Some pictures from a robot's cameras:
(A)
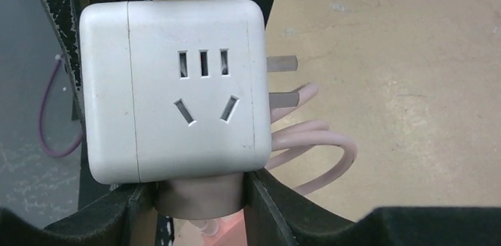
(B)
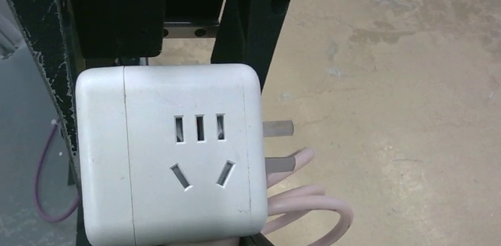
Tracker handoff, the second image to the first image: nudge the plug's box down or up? up
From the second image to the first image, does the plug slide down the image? no
